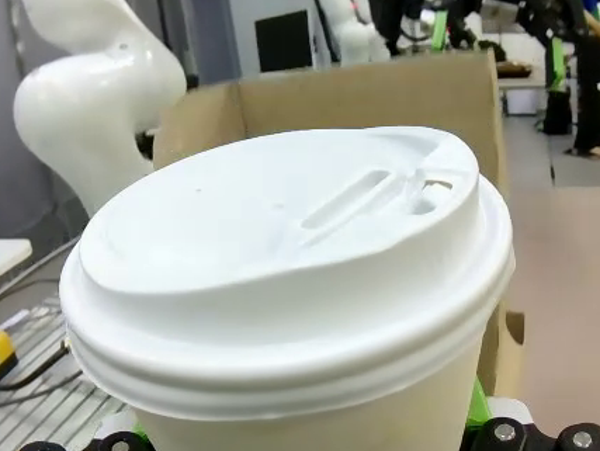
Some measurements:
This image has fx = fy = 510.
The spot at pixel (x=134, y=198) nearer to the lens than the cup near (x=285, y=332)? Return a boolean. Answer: False
